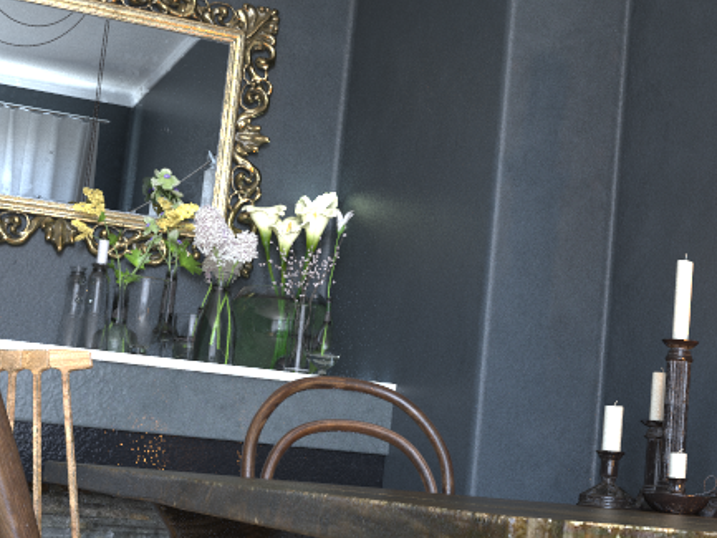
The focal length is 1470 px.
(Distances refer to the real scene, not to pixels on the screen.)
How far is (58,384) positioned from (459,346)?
89 cm

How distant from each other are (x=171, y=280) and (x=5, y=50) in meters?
0.74

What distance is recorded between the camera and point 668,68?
3132mm

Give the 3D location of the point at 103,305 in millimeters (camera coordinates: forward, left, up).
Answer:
(3771, 639, -92)

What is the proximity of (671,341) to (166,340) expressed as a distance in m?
1.90

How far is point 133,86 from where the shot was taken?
403 centimetres

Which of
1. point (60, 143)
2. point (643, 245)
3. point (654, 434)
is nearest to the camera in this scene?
point (654, 434)

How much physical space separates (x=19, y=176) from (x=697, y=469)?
6.54 feet

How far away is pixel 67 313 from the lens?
3.86 metres

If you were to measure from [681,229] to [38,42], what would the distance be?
187 centimetres

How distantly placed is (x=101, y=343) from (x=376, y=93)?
99 cm

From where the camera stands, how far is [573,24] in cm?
328

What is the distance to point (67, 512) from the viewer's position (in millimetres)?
3843

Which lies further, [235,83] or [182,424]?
[235,83]

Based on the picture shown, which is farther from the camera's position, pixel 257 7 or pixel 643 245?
pixel 257 7

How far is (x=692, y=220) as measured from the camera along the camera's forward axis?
2.95 metres

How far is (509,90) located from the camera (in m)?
3.21

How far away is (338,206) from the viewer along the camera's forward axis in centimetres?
419

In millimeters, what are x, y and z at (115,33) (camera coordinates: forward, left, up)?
(4035, 653, 635)

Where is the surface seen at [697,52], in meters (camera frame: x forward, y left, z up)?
(3.02, -0.71, 0.45)

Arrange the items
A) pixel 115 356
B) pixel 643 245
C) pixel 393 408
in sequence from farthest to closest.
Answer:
1. pixel 393 408
2. pixel 115 356
3. pixel 643 245

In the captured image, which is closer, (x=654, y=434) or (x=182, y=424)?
(x=654, y=434)

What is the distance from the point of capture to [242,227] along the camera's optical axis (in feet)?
13.5
